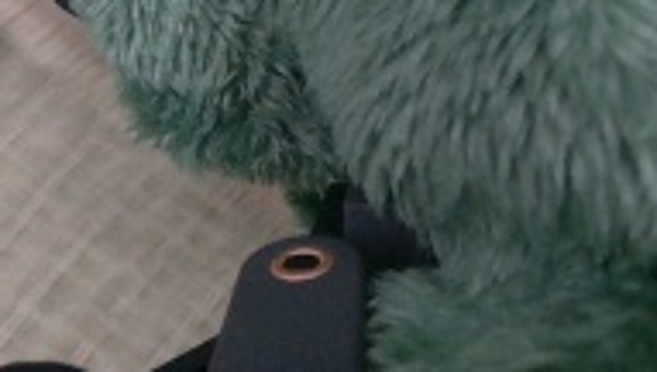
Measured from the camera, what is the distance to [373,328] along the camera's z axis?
7.3cm

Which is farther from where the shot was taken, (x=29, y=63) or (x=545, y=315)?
(x=29, y=63)

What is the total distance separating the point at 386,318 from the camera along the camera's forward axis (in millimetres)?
73

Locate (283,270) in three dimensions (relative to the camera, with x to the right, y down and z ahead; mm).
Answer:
(-4, 9, 82)

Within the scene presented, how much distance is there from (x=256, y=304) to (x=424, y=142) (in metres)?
0.023

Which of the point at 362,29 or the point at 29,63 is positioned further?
the point at 29,63

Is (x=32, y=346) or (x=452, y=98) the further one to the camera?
(x=32, y=346)

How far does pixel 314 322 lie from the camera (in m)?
0.073

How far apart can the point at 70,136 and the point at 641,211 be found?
0.281 metres

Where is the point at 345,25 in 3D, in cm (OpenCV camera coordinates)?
(0.2, -1.6, 7.3)

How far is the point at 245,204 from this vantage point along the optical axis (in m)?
0.291

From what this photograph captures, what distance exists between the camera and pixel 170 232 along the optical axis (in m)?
0.297

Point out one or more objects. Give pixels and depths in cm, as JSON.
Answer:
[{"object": "fur", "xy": [565, 29], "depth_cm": 6.0}]

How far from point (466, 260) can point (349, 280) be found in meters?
0.013

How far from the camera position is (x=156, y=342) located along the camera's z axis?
0.964 ft

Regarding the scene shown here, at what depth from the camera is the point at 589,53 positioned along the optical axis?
60mm

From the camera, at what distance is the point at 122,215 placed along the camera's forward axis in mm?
302

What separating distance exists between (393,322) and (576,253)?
0.061 ft
